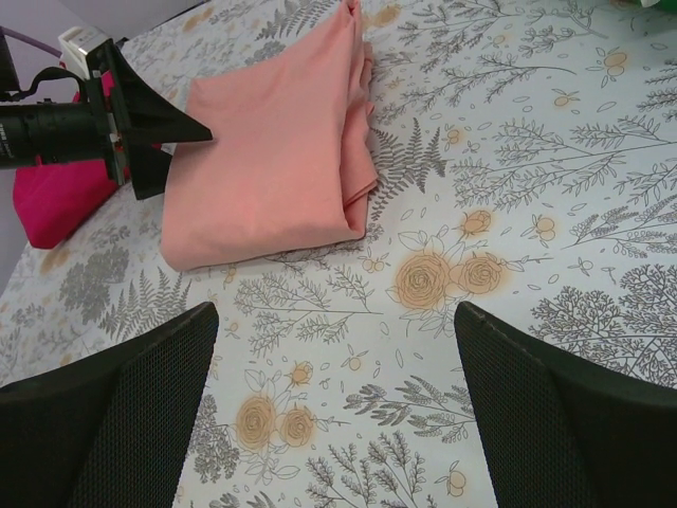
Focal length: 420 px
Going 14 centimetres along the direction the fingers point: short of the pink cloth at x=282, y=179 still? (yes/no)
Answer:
yes
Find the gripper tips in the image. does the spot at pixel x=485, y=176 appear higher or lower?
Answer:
higher
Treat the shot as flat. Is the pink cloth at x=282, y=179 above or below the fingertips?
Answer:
above
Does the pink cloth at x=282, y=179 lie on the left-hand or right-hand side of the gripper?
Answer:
left
